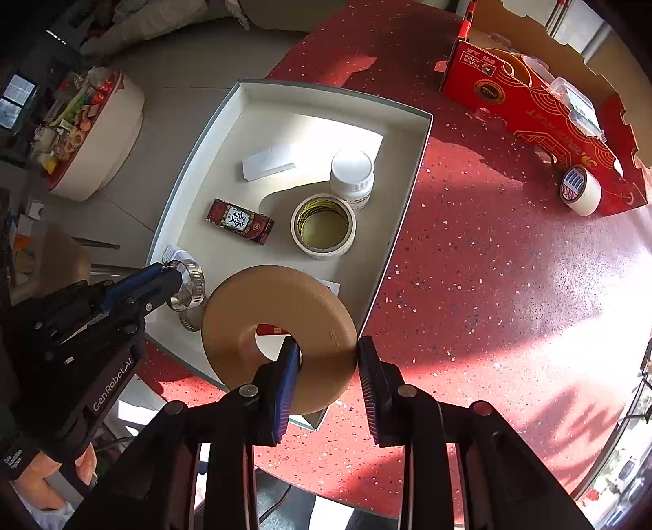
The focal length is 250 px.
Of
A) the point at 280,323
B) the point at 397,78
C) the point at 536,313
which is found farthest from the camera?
the point at 397,78

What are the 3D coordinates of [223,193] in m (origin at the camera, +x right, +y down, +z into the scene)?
(-0.105, -0.086, 0.226)

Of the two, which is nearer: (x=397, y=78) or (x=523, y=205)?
(x=523, y=205)

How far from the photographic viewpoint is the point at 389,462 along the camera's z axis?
199 mm

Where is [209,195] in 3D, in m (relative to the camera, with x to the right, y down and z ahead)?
(-0.123, -0.085, 0.228)

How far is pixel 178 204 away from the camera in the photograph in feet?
0.694

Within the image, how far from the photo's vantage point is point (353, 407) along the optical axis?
0.207 meters

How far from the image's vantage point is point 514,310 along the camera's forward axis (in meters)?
0.192

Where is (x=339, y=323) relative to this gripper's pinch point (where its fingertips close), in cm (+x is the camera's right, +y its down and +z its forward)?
(0.4, -1.7, -2.0)

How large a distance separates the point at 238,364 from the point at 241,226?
130mm

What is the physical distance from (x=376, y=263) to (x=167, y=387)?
10.61 inches

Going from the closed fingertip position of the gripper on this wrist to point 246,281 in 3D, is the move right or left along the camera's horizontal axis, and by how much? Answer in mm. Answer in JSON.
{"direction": "left", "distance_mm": 38}

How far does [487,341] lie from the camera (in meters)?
0.195

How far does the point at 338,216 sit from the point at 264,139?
0.385ft

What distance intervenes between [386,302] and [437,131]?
0.183m

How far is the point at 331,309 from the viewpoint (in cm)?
10.9

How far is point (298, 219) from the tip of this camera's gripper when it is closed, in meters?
0.102

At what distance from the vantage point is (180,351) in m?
0.206

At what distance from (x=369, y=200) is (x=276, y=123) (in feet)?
0.429

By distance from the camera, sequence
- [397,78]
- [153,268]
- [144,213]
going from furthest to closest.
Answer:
[144,213] > [397,78] > [153,268]

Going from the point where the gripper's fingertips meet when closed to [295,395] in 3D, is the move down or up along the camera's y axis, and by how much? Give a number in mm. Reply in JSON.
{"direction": "down", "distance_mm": 21}

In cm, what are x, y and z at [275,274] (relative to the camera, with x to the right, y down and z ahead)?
(-2.3, -0.2, 11.0)

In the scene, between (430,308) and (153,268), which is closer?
(153,268)

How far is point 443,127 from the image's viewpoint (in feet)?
0.682

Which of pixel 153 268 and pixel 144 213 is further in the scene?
pixel 144 213

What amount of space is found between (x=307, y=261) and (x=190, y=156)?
0.521 ft

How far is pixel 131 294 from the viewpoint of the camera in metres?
0.116
